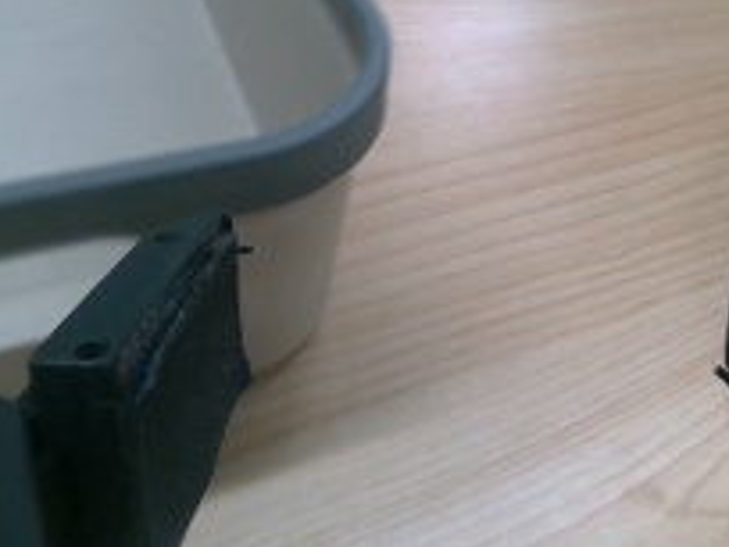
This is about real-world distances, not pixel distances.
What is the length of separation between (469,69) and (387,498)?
0.18 m

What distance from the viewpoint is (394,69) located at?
0.29m

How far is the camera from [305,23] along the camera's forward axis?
19.2 cm

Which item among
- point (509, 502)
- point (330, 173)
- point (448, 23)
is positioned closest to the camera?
point (330, 173)

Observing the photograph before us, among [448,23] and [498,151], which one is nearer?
[498,151]

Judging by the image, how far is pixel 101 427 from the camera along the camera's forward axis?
69 mm

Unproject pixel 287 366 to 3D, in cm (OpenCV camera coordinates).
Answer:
(-2.0, 2.5, 21.2)

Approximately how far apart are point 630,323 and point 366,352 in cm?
8.1

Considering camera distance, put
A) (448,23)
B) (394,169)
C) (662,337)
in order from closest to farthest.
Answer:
(662,337)
(394,169)
(448,23)

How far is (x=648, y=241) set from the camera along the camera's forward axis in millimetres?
251

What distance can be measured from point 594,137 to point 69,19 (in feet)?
0.67

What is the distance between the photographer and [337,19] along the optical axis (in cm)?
17.0

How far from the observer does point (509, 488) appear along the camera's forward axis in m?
0.20

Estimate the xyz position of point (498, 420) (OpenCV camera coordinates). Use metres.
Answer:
(0.036, 0.039, 0.208)

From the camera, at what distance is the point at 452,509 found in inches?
7.54

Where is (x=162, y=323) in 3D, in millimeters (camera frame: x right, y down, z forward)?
(-20, 5, 78)

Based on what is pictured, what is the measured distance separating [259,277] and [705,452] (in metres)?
0.13

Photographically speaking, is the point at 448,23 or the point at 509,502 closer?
the point at 509,502

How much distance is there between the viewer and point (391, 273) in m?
0.23

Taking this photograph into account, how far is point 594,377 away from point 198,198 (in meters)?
0.13

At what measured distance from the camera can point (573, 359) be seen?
0.22 metres

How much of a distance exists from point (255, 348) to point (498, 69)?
166 millimetres
